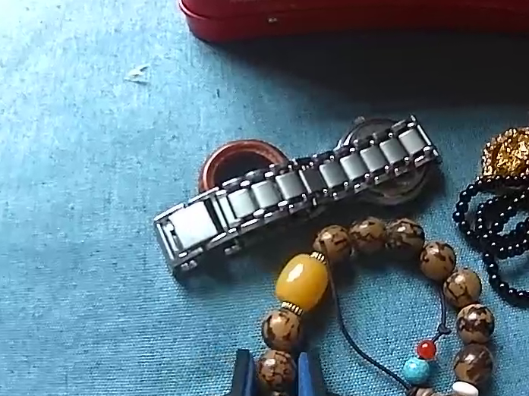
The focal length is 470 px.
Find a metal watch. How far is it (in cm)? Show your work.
Pixel: (379, 156)
Endpoints: (156, 234), (433, 143)
Size in pixels = √((433 − 156)² + (234 − 143)²) = 292 px
Actual size ≈ 8.9 cm
Distance = focal length × actual size / size in pixels = 470 × 8.9 / 292 = 14.3 cm
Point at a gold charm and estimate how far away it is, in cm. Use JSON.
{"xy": [513, 152], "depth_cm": 14.5}
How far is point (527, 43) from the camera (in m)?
0.174
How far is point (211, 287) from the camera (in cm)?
13.4
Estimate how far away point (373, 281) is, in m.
0.135
